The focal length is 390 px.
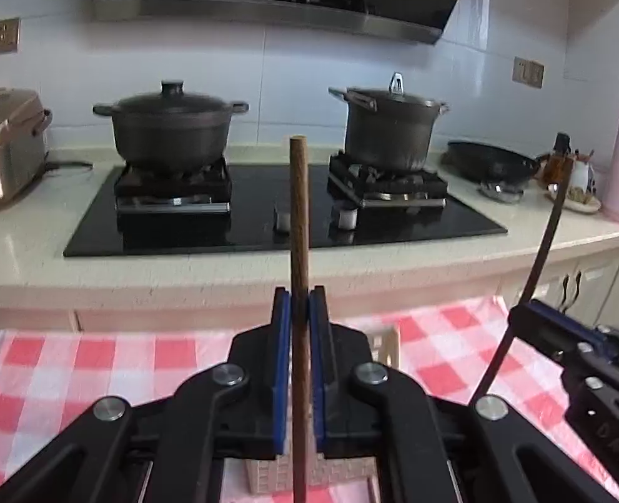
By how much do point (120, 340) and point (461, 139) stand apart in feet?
3.81

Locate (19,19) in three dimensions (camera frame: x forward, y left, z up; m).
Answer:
(0.636, 0.745, 0.562)

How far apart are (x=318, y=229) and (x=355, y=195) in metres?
0.17

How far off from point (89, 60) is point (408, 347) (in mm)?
947

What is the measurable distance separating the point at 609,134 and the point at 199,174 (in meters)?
1.39

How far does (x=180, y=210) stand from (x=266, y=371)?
0.60 meters

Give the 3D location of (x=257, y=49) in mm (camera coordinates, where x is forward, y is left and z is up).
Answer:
(882, 132, 511)

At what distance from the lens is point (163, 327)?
0.50 metres

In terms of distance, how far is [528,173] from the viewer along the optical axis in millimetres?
984

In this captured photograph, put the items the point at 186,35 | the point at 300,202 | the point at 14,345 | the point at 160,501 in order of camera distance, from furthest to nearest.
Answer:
the point at 186,35
the point at 14,345
the point at 300,202
the point at 160,501

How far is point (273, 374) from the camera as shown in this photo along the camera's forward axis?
8.6cm

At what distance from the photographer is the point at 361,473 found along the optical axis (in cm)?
33.4

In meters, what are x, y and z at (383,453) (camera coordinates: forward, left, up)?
(0.067, -0.014, -0.040)

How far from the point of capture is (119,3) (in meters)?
0.64

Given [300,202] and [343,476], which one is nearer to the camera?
[300,202]

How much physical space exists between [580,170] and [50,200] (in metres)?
1.44

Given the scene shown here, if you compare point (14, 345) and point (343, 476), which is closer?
point (343, 476)

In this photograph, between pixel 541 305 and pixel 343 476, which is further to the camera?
pixel 343 476

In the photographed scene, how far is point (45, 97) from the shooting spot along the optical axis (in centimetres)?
76.6

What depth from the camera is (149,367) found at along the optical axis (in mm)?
450

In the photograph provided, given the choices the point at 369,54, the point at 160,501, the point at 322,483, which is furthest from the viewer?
the point at 369,54

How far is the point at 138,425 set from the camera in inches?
2.85

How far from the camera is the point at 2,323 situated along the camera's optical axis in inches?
16.91
